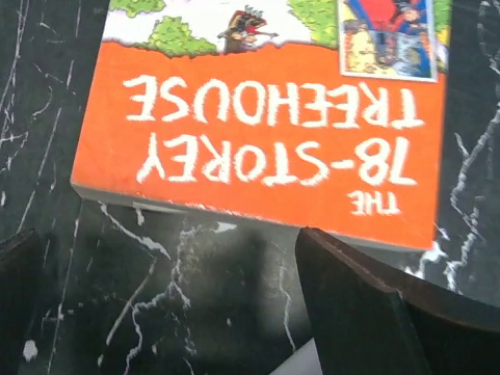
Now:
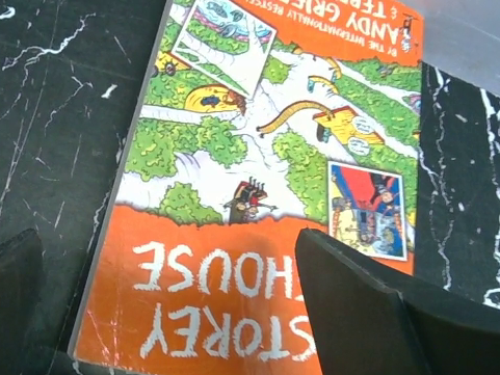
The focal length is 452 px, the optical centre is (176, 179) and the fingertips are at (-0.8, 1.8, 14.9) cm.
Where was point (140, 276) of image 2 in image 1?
[132, 108]
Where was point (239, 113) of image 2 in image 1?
out of view
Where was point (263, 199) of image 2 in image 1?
[262, 27]
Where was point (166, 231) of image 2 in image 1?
[157, 64]
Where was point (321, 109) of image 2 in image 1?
out of view
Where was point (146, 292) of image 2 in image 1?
[139, 122]
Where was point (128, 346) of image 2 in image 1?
[124, 172]
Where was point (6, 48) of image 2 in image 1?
out of view
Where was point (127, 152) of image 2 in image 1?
out of view
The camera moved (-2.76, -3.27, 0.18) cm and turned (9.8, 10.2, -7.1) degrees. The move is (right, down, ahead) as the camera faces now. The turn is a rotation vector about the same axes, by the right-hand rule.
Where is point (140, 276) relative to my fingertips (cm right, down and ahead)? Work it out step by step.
Same point in image 1: (132, 108)
Lens distortion: small
Corrected for the turn = (132, 108) rotated by (-9.8, -10.2, 7.1) degrees = (54, 175)
Disparity in y = 175 - 276 = -101 px
Pixels from centre = 175 - 179 = -4 px
Depth = (focal length * move down - pixels from centre * move ahead) / disparity = (452 * (-3.27) - (-4) * 0.18) / (-101) = (-1478.04 - (-0.72)) / (-101) = -1477.32 / (-101) = 14.6 cm
Right of the camera = (x - centre x) * depth / focal length = (140 - 176) * 14.6 / 452 = -1.2 cm
Down from the camera = (y - centre y) * depth / focal length = (276 - 179) * 14.6 / 452 = 3.1 cm
From the fingertips = (right, down, depth) - fingertips = (-1.2, 3.1, 14.6) - (-0.8, 1.8, 14.9) = (-0.4, 1.3, -0.3) cm
If I closed now, would that point be between the fingertips? yes
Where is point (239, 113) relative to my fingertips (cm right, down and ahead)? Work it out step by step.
Same point in image 1: out of view, so can't triangulate
Estimated depth ≈ 18.3 cm
Right of the camera = (x - centre x) * depth / focal length = (239 - 176) * 18.3 / 452 = 2.6 cm
Down from the camera = (y - centre y) * depth / focal length = (113 - 179) * 18.3 / 452 = -2.7 cm
From the fingertips = (right, down, depth) - fingertips = (2.6, -2.7, 18.3) - (-0.8, 1.8, 14.9) = (3.4, -4.5, 3.4) cm
If I closed now, would that point be between the fingertips? no
